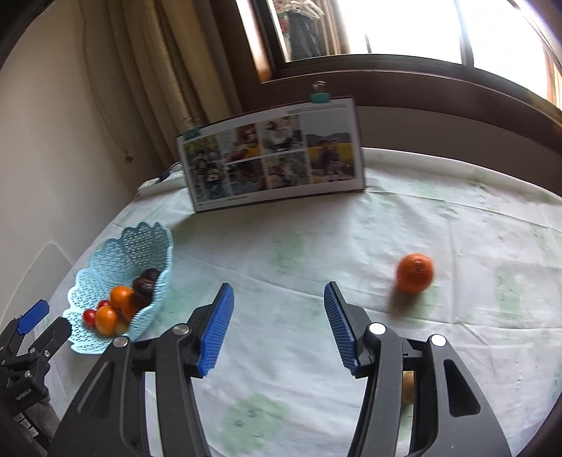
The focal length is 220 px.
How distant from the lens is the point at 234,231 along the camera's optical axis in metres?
0.305

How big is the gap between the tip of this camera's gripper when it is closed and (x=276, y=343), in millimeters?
76

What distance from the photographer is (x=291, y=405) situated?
12.7 cm

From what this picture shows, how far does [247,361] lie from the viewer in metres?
0.164

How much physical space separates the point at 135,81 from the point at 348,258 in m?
0.954

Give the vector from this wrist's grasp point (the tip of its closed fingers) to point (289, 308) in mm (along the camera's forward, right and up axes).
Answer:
(68, 9, -36)

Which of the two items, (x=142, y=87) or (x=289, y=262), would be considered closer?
(x=289, y=262)

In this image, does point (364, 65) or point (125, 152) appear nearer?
point (364, 65)

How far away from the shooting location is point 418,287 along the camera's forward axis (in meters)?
0.160

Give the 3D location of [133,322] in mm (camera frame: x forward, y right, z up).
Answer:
(148, -130, -81)

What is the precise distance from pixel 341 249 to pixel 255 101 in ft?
2.229

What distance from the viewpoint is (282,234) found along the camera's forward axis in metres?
0.278

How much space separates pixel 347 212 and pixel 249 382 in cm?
23.1

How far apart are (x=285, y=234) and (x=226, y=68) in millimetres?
711

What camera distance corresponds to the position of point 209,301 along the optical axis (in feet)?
0.729

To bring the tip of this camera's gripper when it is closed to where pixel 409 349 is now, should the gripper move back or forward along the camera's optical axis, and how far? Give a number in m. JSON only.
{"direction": "back", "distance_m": 0.065}

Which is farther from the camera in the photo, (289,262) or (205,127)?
(205,127)

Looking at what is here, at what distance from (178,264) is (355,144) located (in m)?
0.305

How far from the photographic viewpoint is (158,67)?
0.500 m

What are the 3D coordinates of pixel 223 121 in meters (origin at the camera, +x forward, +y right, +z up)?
(0.294, -0.086, 0.170)

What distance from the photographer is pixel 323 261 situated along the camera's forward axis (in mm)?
229

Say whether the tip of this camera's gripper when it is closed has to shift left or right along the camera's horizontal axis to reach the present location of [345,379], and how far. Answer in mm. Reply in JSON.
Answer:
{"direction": "right", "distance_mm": 51}

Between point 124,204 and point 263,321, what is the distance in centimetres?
84.6

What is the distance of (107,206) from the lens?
657 millimetres

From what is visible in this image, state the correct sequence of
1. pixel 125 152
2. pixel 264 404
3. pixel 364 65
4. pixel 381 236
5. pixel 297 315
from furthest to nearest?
pixel 125 152
pixel 364 65
pixel 381 236
pixel 297 315
pixel 264 404

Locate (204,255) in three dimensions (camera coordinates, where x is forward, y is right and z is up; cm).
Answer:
(28.2, -10.1, -3.2)

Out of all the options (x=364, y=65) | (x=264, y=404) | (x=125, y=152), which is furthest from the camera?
(x=125, y=152)
